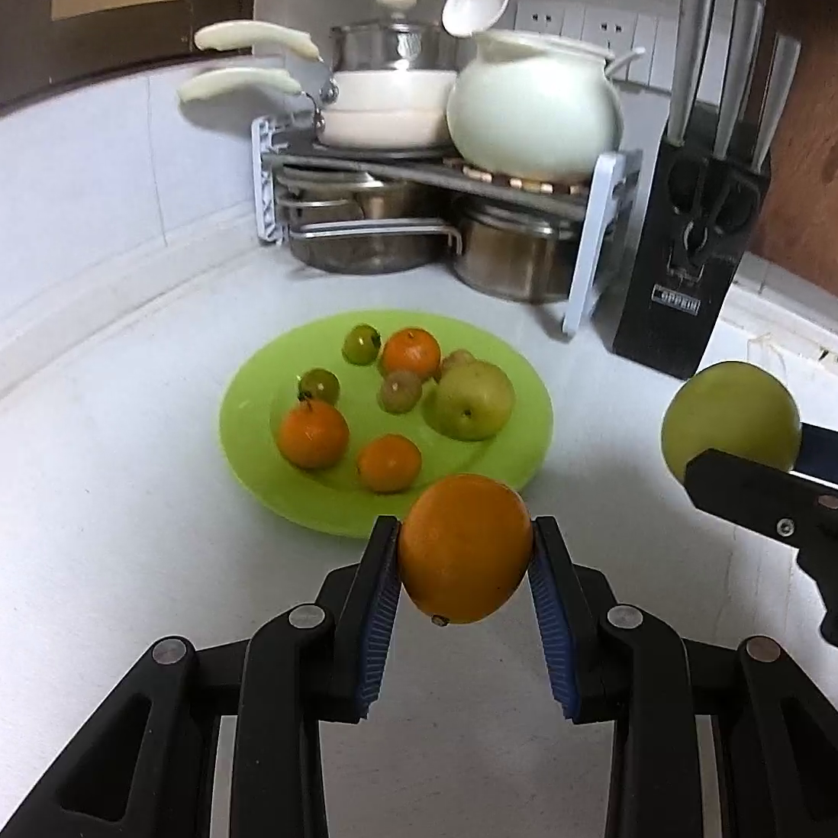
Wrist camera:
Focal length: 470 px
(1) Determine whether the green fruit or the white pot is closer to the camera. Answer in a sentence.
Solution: It's the green fruit.
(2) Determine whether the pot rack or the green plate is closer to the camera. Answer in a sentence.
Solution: It's the green plate.
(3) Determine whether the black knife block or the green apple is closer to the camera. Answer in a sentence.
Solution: It's the green apple.
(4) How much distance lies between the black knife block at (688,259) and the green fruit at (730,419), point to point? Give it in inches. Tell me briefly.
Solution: Just about 10.4 in.
